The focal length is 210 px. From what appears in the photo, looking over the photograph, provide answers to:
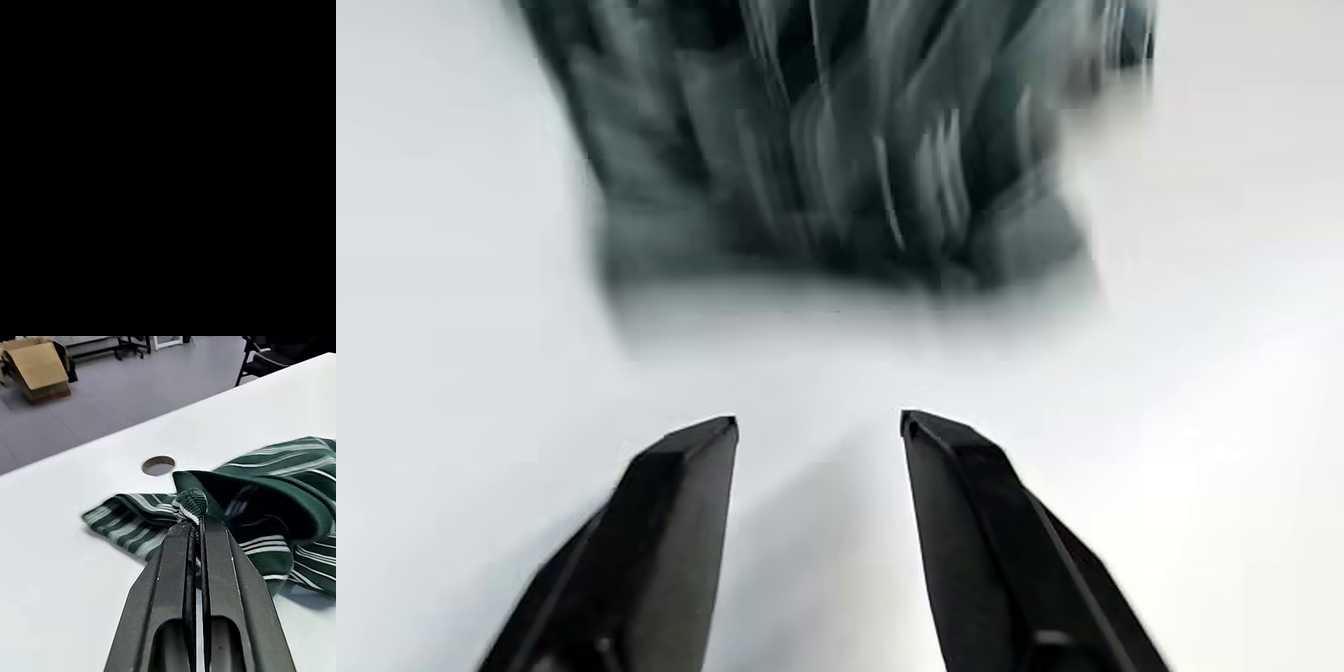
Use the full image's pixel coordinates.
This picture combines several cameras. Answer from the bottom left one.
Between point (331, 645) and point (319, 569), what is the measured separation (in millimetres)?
53

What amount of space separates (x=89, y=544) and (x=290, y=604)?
19.6 cm

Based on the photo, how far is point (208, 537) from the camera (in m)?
0.075

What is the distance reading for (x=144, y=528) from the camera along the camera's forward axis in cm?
22.2

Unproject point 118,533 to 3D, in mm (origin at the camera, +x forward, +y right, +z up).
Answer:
(222, -51, -31)

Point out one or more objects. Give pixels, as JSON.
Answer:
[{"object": "cardboard box", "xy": [36, 365]}]

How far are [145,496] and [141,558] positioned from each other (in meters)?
0.067

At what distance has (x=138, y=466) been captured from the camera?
1.058 feet

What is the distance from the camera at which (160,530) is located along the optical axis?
8.59 inches

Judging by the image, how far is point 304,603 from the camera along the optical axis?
0.158 meters

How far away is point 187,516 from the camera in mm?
93

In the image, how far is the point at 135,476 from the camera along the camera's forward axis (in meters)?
0.307

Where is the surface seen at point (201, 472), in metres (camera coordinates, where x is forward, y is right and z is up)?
(0.115, 0.018, 0.017)

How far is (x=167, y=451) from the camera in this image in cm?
34.2

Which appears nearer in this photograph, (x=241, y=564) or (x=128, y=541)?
(x=241, y=564)

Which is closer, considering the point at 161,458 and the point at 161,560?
the point at 161,560

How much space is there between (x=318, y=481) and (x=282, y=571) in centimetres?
6.4
